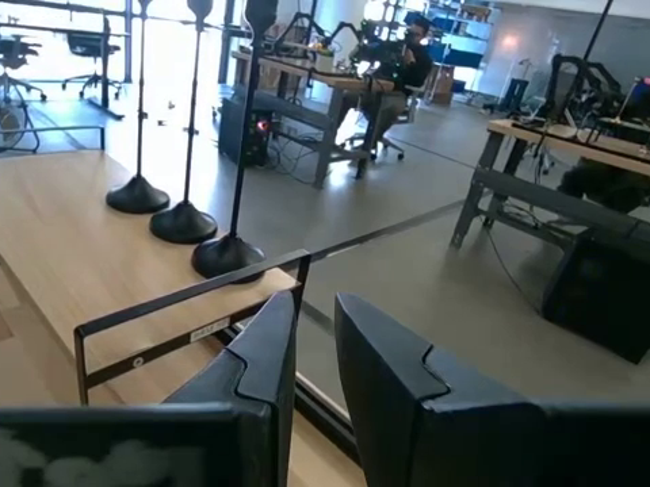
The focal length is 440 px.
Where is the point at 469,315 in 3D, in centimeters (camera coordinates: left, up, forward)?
(-71.6, -36.3, 228.8)

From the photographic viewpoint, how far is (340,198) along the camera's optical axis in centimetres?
338.7

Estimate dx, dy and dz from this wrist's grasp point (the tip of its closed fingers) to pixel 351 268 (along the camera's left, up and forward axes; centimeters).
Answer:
(-14.1, -12.1, 237.9)

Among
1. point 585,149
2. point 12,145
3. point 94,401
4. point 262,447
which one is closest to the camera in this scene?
point 262,447

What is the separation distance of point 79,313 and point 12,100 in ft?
12.724

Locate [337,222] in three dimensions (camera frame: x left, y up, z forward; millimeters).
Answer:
(-78, 142, 2995)

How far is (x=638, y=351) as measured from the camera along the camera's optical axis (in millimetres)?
2200

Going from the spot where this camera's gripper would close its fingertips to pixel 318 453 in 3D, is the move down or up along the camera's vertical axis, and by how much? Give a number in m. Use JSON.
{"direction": "down", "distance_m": 0.179}

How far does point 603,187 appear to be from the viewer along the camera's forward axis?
10.099 feet

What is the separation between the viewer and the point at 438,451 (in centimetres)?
5.8

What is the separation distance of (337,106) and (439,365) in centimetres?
336.0

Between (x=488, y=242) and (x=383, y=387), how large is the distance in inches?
128.52

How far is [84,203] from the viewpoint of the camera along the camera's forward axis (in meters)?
0.443

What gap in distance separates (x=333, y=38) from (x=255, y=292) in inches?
131.28

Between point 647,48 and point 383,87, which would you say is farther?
point 647,48

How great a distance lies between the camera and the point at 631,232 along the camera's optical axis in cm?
230.3

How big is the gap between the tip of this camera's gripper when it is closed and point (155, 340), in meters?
0.224

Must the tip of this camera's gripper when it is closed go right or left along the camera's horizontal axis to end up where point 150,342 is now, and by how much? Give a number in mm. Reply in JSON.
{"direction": "left", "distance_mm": 119}

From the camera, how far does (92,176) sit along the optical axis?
50.6cm

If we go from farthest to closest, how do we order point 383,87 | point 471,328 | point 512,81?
1. point 512,81
2. point 383,87
3. point 471,328

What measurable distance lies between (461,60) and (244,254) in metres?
4.560

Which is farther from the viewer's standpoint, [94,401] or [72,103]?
[72,103]

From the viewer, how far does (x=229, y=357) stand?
7.0 centimetres

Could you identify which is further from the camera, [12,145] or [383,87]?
[383,87]

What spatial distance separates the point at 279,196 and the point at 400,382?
3.163m

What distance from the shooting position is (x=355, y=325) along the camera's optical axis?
3.48 inches

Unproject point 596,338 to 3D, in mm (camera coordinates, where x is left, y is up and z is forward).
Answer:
(-1328, -470, 2294)
